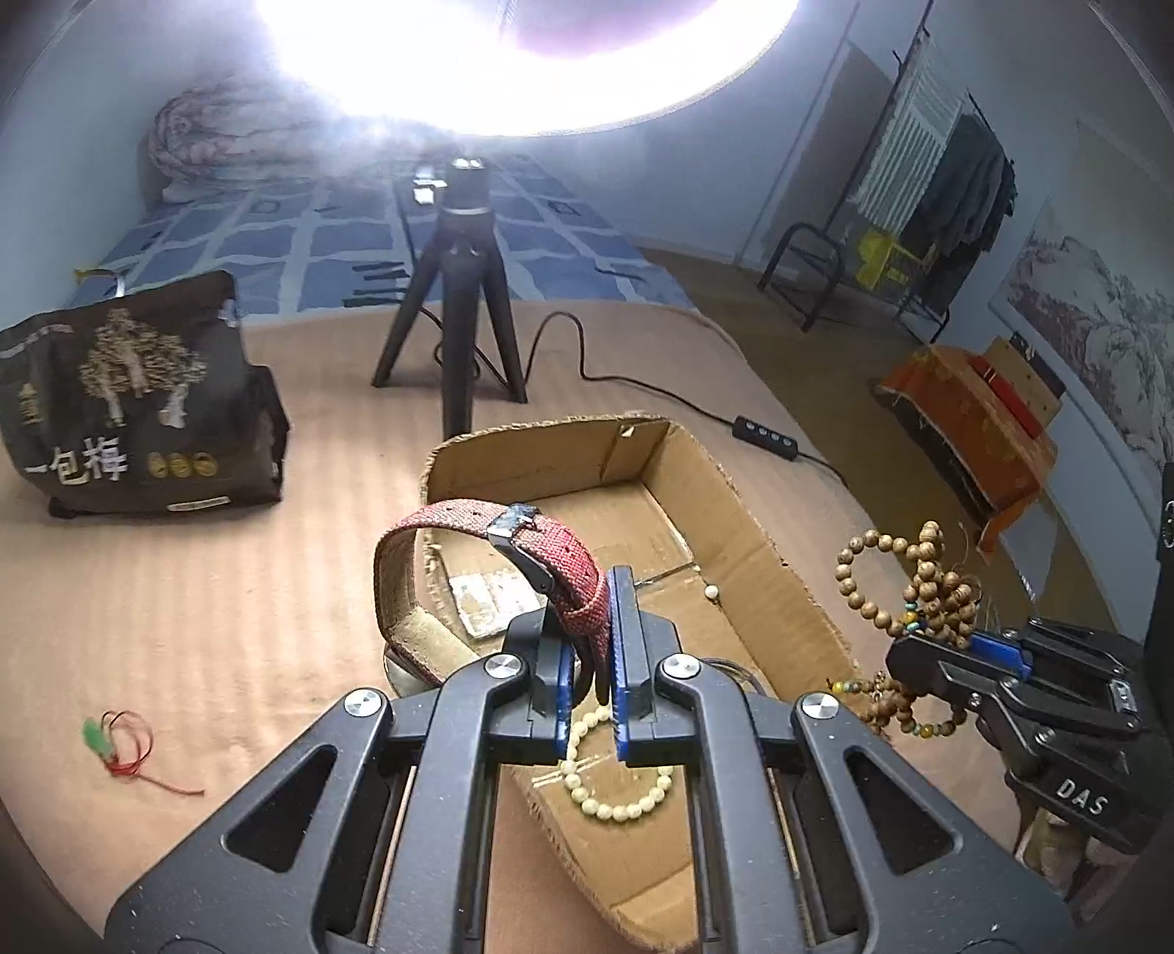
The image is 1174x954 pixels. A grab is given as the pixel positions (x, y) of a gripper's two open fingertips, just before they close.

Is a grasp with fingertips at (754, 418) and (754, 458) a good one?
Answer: Yes

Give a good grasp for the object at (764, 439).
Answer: [[725, 427], [800, 457]]

